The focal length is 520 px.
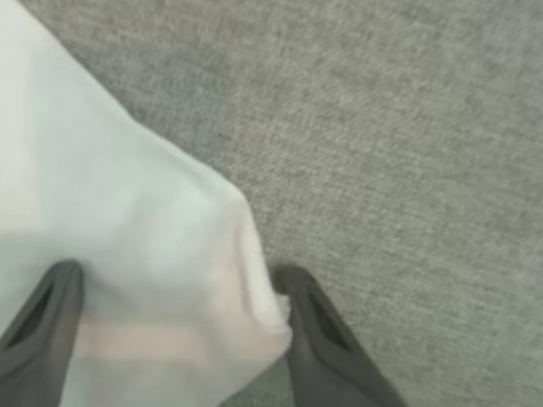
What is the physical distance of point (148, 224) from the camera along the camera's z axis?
8.6 cm

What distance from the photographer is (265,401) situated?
99 mm

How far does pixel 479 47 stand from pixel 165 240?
0.203 ft

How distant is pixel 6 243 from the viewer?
8.5 cm

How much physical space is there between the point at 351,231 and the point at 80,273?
0.049 metres

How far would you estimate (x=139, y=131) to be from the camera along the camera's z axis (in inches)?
3.33

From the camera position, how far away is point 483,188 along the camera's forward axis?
10.1 centimetres

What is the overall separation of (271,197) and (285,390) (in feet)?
0.124

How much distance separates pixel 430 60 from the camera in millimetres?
94

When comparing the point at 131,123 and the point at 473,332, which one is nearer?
the point at 131,123

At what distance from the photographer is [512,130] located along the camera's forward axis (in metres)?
0.100

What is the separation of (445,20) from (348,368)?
59 millimetres

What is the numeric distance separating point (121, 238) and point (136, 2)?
0.127ft

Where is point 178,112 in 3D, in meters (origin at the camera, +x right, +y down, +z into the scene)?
(-0.015, -0.015, 0.085)

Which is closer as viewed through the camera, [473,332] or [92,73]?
[92,73]

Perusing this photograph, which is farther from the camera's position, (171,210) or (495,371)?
(495,371)

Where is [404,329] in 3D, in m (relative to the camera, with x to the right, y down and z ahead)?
(0.024, 0.024, 0.103)

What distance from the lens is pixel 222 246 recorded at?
0.291ft

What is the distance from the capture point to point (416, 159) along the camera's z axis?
0.097 metres

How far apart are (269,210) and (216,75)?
2.5 cm

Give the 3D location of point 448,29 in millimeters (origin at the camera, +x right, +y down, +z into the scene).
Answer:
(28, -29, 94)
